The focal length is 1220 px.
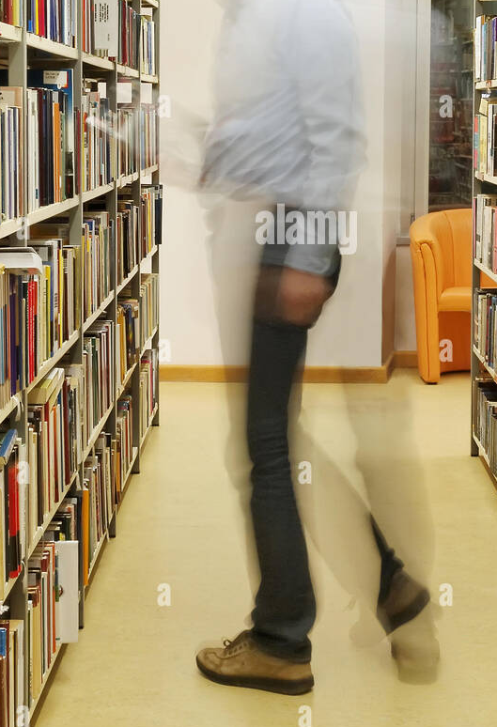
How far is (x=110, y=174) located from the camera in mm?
4174

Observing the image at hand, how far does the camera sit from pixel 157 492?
470cm

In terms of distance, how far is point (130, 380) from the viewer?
4.88 m

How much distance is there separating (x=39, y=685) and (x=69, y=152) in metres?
1.36

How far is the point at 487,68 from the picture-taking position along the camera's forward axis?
505cm

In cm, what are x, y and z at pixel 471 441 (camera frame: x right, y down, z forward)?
(97, 34, 530)

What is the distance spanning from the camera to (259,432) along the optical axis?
292 centimetres

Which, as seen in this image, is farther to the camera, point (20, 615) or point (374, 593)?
point (374, 593)

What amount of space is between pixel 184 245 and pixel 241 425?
3807mm

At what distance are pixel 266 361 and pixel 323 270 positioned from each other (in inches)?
10.0

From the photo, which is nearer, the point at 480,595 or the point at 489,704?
the point at 489,704

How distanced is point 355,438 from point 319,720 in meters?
3.25

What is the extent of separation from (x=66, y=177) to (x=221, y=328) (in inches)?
23.9

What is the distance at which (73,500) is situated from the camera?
342cm

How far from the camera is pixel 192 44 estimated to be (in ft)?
21.5

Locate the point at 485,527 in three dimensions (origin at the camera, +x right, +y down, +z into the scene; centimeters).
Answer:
(84, 58, 434)

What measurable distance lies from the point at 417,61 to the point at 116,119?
335cm

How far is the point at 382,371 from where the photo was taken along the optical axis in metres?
6.76

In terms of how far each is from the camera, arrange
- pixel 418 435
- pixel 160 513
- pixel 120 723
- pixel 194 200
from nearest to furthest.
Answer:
pixel 120 723 < pixel 160 513 < pixel 418 435 < pixel 194 200

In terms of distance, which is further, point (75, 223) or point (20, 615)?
point (75, 223)

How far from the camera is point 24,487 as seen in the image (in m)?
2.62

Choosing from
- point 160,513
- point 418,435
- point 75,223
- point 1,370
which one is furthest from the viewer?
point 418,435

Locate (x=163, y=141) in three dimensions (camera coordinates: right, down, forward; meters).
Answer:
(-0.39, -1.01, 5.52)
